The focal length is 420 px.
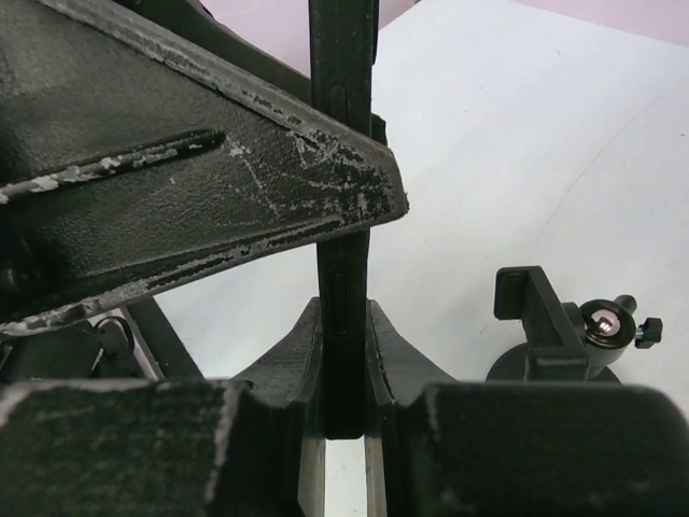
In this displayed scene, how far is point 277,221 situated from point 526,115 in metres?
0.54

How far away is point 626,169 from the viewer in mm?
453

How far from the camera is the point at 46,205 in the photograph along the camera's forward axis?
0.08m

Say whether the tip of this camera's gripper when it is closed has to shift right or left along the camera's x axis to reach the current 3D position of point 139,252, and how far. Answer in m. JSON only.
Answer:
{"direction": "left", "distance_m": 0.040}

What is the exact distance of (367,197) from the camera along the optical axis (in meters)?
0.08

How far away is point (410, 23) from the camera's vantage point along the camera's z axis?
27.82 inches

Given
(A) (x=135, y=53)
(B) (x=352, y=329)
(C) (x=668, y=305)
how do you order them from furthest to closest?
1. (C) (x=668, y=305)
2. (B) (x=352, y=329)
3. (A) (x=135, y=53)

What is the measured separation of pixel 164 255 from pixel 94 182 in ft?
0.06

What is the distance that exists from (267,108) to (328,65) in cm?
1.4

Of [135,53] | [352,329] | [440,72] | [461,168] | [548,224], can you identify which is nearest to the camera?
[135,53]

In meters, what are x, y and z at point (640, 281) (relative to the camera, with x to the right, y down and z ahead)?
(0.269, 0.018, 0.386)

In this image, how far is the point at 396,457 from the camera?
0.05 metres

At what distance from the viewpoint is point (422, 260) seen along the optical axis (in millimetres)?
455

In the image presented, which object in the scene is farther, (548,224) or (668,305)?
(548,224)

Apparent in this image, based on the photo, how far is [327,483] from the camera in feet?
1.19

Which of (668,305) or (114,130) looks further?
(668,305)

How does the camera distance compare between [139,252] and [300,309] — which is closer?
[139,252]

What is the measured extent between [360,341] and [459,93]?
564 millimetres

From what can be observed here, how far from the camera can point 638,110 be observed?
49.1 centimetres

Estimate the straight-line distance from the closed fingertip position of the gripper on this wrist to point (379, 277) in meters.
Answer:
0.31

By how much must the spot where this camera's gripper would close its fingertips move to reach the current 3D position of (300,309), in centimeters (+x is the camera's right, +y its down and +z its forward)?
(-5.2, 3.5, 31.1)

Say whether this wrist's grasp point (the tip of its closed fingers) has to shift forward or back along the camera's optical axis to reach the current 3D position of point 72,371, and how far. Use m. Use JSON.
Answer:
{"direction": "forward", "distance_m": 0.197}

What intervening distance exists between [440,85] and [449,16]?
180mm

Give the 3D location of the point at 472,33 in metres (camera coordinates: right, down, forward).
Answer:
(0.191, -0.355, 0.650)

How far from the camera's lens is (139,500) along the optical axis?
0.03 meters

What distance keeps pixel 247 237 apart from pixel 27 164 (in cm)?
4.2

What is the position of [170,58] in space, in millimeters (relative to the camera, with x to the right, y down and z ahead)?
(-30, -34, 70)
